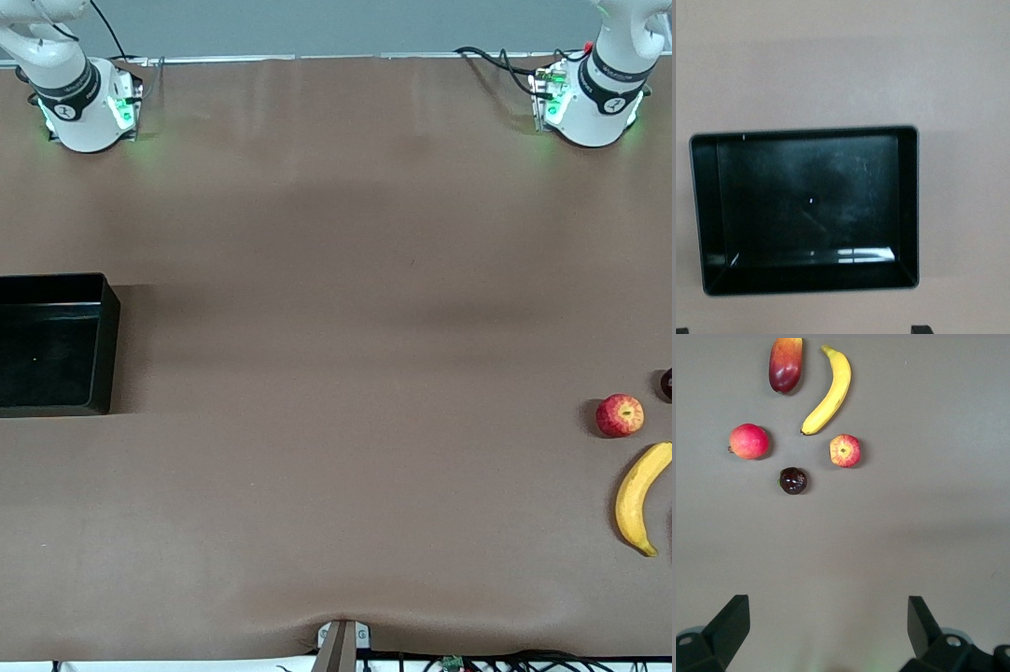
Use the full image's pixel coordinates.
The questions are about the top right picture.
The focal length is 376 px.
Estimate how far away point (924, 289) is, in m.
0.66
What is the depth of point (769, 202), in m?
0.63
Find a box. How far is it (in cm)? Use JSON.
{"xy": [708, 214], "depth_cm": 57.1}
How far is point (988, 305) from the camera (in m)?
0.66
